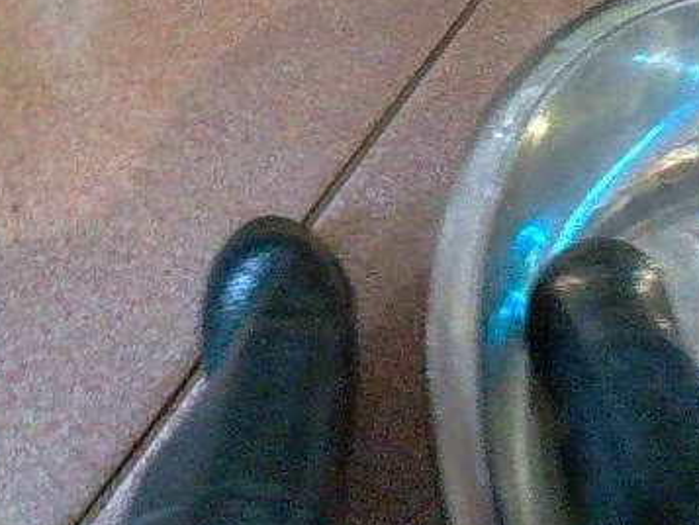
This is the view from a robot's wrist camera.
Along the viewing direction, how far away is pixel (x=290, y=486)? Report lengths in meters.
0.063 meters
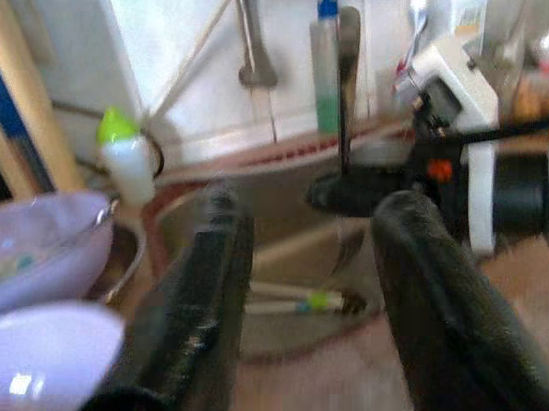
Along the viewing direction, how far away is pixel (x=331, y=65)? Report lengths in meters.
0.562 meters
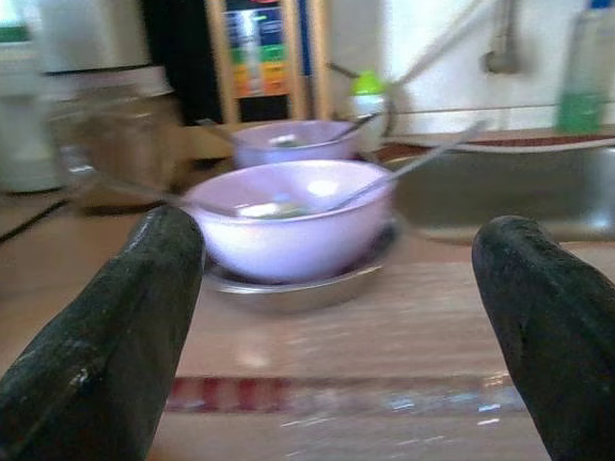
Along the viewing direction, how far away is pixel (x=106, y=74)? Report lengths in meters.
0.417 meters
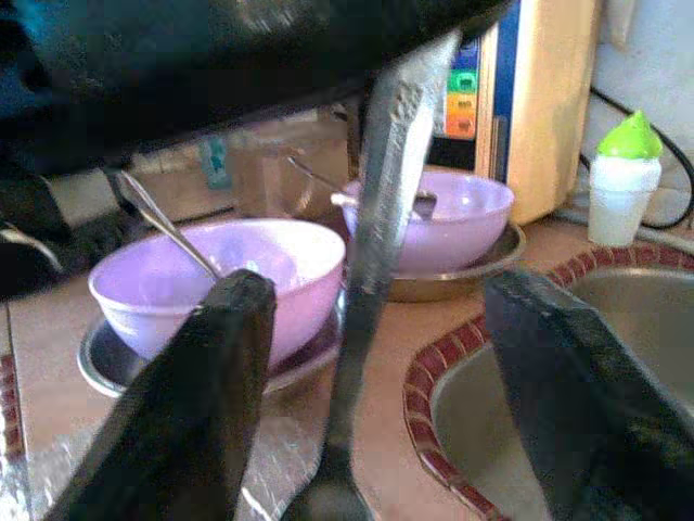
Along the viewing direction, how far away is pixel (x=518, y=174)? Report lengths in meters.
0.394 meters
